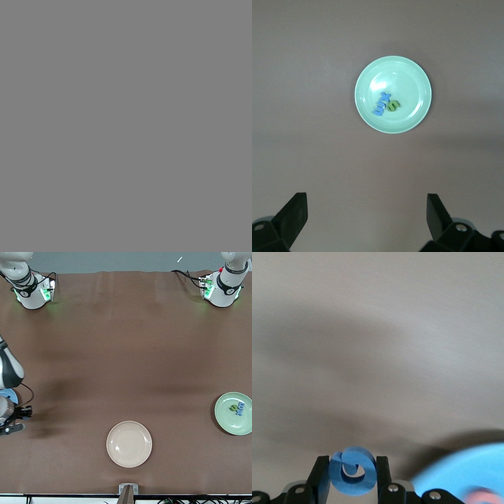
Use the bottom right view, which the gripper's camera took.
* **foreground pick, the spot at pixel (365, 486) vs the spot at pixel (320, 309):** the spot at pixel (365, 486)
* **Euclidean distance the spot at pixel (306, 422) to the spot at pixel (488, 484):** 16 cm
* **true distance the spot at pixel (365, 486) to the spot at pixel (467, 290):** 16 cm
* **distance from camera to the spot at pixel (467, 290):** 18 cm
